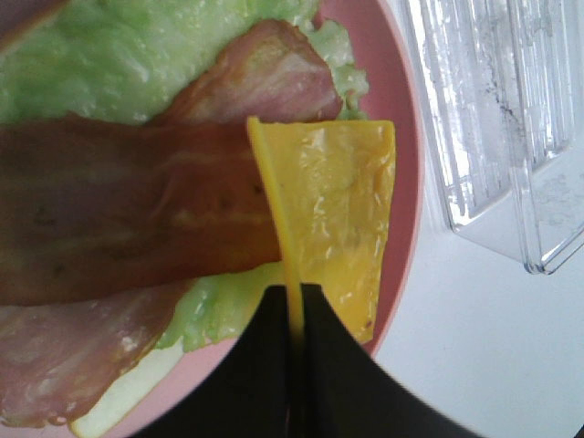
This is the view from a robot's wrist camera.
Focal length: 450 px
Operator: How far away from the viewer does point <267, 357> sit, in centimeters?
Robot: 8.2 cm
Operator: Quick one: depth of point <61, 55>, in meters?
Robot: 0.107 m
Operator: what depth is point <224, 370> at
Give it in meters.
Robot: 0.078 m
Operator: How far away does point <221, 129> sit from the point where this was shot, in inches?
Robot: 5.0 in
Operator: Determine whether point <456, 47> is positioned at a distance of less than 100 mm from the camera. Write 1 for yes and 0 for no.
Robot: 0
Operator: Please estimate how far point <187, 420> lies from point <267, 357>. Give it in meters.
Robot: 0.022 m
